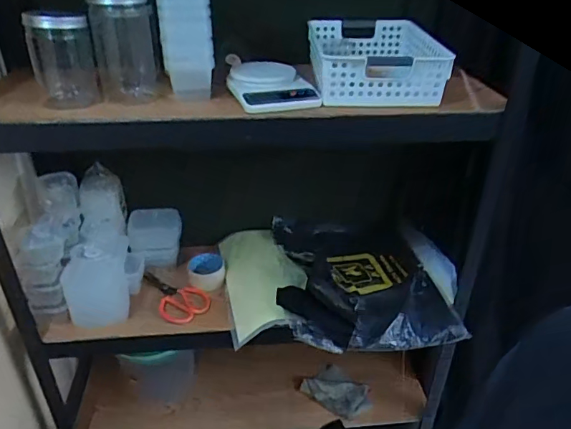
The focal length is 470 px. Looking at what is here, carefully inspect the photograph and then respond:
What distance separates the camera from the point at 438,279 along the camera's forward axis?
3.396 ft

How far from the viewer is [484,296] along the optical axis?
1.14 meters

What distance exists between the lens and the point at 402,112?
776 mm

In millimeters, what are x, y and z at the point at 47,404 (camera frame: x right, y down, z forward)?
(-510, 407, 1017)

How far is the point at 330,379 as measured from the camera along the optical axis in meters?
1.28

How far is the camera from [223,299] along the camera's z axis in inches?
39.92

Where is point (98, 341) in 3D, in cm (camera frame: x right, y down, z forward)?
(-37.5, 25.5, 95.0)

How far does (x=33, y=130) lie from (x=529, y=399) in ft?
3.94

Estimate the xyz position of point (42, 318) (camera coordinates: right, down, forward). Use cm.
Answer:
(-47.8, 20.4, 93.4)

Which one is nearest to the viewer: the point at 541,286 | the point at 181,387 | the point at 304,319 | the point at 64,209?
the point at 304,319

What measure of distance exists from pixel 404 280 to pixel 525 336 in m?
0.38

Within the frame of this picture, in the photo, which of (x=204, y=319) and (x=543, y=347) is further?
(x=543, y=347)

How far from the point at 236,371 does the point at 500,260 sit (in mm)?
749

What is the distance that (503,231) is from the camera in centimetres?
105.9

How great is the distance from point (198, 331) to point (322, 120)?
0.50m

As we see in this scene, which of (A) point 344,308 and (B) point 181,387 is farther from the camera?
(B) point 181,387

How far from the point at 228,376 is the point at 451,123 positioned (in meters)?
0.90

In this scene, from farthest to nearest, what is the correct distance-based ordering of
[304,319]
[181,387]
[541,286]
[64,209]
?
[181,387] → [541,286] → [64,209] → [304,319]

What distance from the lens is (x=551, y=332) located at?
1153 mm

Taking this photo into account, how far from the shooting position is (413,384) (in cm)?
131.5

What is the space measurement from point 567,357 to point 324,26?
3.143ft

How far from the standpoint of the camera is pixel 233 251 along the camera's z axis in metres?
1.09

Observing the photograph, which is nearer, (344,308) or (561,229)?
(344,308)
